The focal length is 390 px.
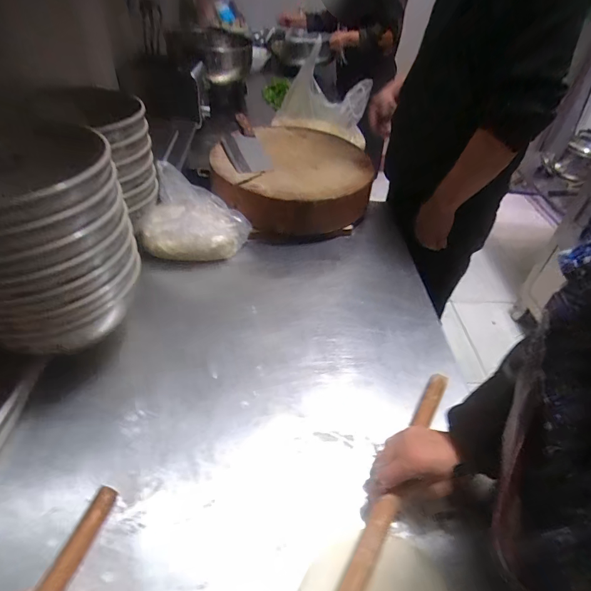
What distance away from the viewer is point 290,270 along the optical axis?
821 mm

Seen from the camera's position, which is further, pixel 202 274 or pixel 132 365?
pixel 202 274

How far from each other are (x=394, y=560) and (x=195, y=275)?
61.7 centimetres

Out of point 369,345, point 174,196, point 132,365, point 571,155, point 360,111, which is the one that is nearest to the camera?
point 132,365

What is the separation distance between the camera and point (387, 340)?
2.311 ft

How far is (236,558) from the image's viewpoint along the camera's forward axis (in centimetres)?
44.8

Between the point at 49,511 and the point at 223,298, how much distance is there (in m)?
0.420

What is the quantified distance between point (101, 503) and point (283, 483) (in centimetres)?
22.1

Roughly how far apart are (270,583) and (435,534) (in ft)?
0.675

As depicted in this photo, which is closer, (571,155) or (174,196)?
(174,196)

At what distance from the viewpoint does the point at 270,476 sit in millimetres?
519

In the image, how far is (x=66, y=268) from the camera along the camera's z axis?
459 millimetres

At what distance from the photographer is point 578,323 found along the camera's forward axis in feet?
0.615

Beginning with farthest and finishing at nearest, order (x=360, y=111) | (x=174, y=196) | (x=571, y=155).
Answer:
(x=571, y=155) → (x=360, y=111) → (x=174, y=196)

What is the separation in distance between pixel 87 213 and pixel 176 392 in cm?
28.6

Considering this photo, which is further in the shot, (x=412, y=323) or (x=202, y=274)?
(x=202, y=274)

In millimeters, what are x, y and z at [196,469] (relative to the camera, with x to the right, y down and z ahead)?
(-130, 228, 508)

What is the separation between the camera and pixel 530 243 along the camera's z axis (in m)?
2.237

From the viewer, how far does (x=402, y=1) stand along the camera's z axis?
156.8cm

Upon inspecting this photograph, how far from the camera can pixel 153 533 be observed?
452mm

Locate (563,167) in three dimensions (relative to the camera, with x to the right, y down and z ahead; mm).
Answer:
(1213, -579, 1749)

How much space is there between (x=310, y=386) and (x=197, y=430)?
181mm

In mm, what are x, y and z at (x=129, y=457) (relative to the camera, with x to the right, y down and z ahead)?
(-219, 213, 509)
